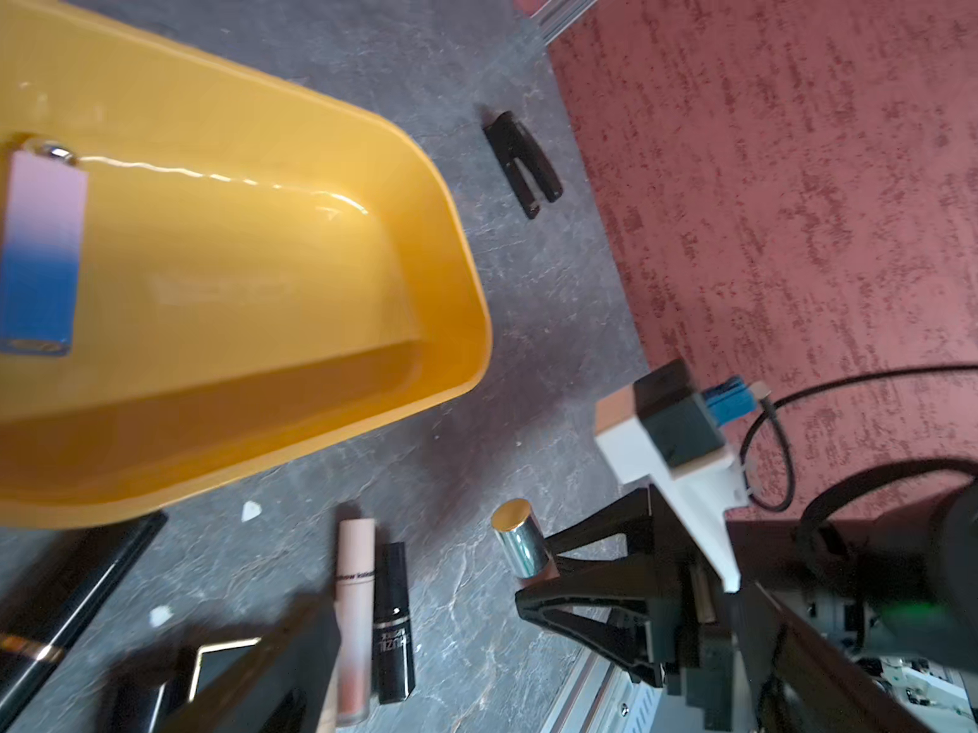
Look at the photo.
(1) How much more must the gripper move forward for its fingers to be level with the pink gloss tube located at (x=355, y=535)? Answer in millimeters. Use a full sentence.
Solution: The forward offset of the pink gloss tube located at (x=355, y=535) from the gripper's fingertips along the tool axis is 111 mm.
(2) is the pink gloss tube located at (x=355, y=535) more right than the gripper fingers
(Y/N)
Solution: N
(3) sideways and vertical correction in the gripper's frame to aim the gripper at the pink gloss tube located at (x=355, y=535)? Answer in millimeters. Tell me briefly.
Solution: You'd move 101 mm left and 92 mm down.
